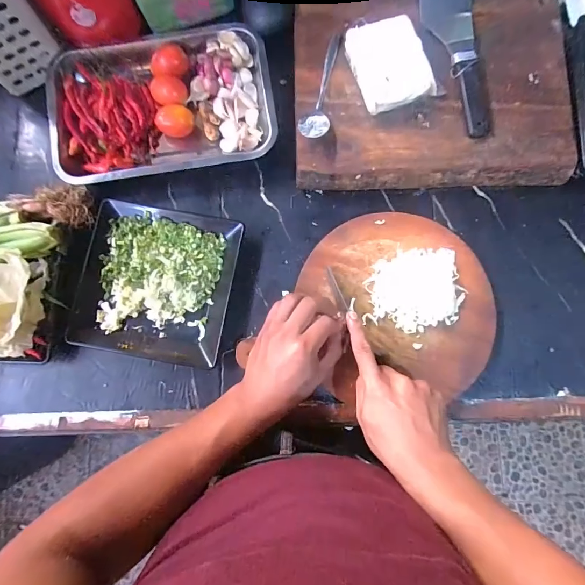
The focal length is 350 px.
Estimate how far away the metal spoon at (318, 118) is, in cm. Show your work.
Edges: (342, 33), (302, 135)
True size parallel to the image plane ≈ 14.9 cm
Size in pixels = √((342 − 302)² + (135 − 33)²) = 110 px
Distance = focal length × true size / size in pixels = 350 × 14.9 / 110 = 47.4 cm
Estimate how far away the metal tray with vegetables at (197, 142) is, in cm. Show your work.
Edges: (48, 123), (272, 89)
True size parallel to the image plane ≈ 32.1 cm
Size in pixels = √((272 − 48)² + (123 − 89)²) = 227 px
Distance = focal length × true size / size in pixels = 350 × 32.1 / 227 = 49.5 cm
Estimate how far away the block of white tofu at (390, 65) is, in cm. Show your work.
Edges: (374, 22), (401, 106)
True size parallel to the image plane ≈ 12.0 cm
Size in pixels = √((401 − 374)² + (106 − 22)²) = 88 px
Distance = focal length × true size / size in pixels = 350 × 12.0 / 88 = 47.7 cm
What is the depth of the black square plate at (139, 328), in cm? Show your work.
Edges: (82, 268), (229, 298)
True size parallel to the image plane ≈ 19.5 cm
Size in pixels = √((229 − 82)² + (298 − 268)²) = 150 px
Distance = focal length × true size / size in pixels = 350 × 19.5 / 150 = 45.5 cm
